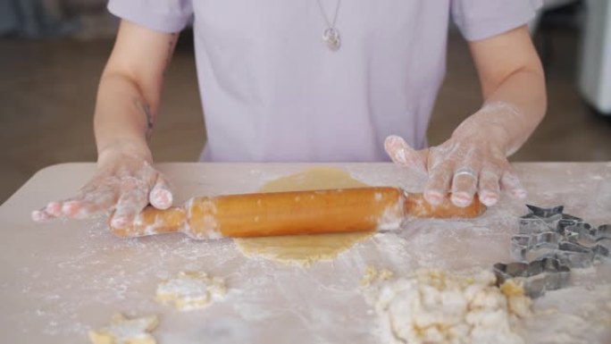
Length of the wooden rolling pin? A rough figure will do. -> At its longest, the wooden rolling pin measures roughly 0.4 meters.
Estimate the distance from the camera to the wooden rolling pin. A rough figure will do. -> The distance between the lens and the wooden rolling pin is 1.2 meters.
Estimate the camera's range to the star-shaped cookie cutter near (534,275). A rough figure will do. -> The z-distance from the camera to the star-shaped cookie cutter near (534,275) is 1.2 meters.
